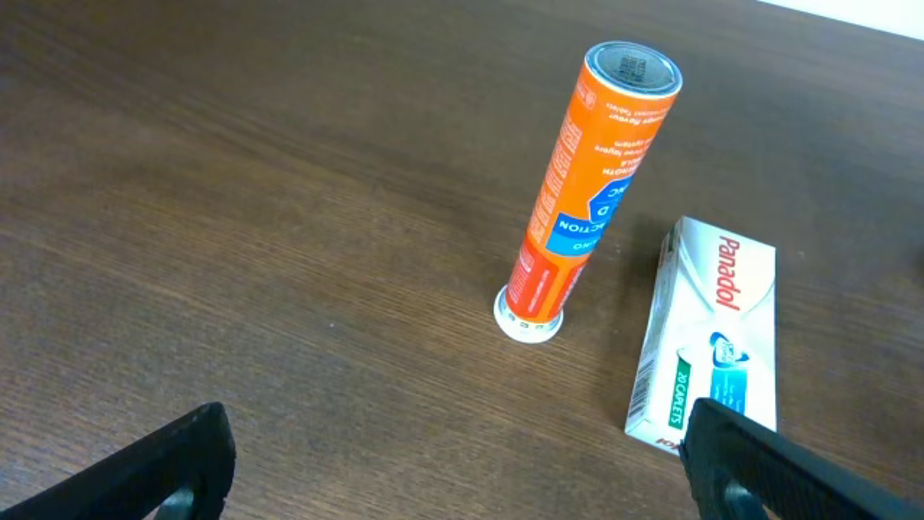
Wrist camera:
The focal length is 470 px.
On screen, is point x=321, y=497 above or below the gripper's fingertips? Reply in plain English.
In the 2D image, point x=321, y=497 is below the gripper's fingertips.
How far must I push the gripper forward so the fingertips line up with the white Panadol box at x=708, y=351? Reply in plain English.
About 9.7 centimeters along the axis.
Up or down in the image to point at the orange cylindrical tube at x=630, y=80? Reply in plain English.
Go up to aim at the orange cylindrical tube at x=630, y=80.
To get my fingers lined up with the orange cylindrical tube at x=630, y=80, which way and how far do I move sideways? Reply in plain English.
Should be 4.7 centimeters right.
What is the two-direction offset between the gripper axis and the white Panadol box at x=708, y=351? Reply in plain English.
In the gripper frame, pointing the fingers straight at the white Panadol box at x=708, y=351 calls for a shift of 10.9 centimeters right and 5.4 centimeters down.
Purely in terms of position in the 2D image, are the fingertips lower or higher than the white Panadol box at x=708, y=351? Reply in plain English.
In the 2D image, the fingertips appear lower than the white Panadol box at x=708, y=351.
